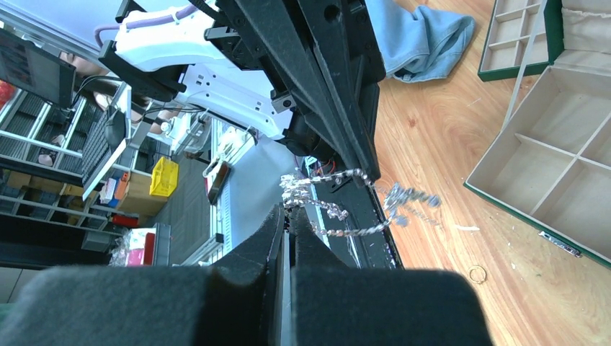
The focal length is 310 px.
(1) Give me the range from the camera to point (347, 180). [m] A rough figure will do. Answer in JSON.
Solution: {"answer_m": 0.62}
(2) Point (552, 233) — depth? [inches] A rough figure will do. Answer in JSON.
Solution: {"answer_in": 12}
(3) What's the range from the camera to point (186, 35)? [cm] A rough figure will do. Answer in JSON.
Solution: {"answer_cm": 33}
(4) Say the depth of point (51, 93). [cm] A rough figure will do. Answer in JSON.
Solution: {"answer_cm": 73}
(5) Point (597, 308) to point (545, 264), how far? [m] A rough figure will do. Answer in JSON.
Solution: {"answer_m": 0.05}
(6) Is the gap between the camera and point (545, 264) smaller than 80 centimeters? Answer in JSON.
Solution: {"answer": true}
